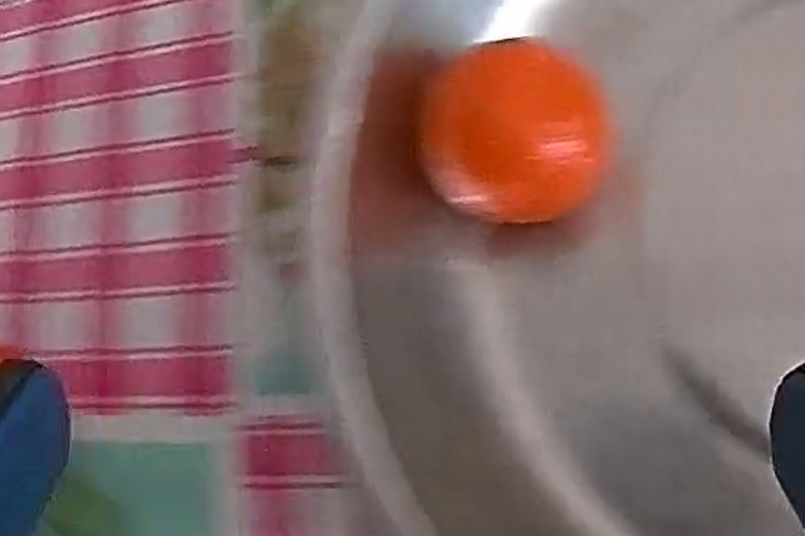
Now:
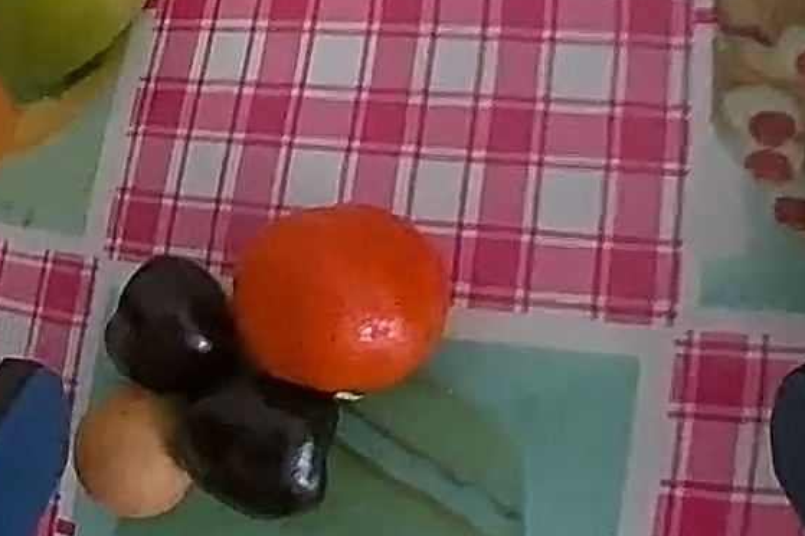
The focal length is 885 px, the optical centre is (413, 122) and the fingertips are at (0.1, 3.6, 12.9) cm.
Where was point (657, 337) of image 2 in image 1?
[221, 425]
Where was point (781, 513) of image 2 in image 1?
out of view
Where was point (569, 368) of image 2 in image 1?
[162, 455]
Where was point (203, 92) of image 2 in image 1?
out of view
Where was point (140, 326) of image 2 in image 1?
out of view
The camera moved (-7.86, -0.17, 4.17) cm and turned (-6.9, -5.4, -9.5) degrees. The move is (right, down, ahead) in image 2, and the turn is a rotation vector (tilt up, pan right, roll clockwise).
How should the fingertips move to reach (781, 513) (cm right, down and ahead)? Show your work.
In image 1: out of view, so can't triangulate
Depth by eye: about 14.0 cm
Right of the camera: about 6.7 cm
Down from the camera: about 7.1 cm
Offset = (right, down, depth) - fingertips = (6.7, 7.1, 14.0) - (0.1, 3.6, 12.9) = (6.6, 3.5, 1.1) cm
Between the fingers? no
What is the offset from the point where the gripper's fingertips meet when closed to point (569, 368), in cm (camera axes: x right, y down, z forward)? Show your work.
In image 1: (162, 455)
Lens distortion: too large to triangulate
Depth by eye: about 15.9 cm
Right of the camera: about 2.9 cm
Down from the camera: about 4.6 cm
Offset = (right, down, depth) - fingertips = (2.9, 4.6, 15.9) - (0.1, 3.6, 12.9) = (2.8, 1.0, 3.0) cm
Between the fingers? no
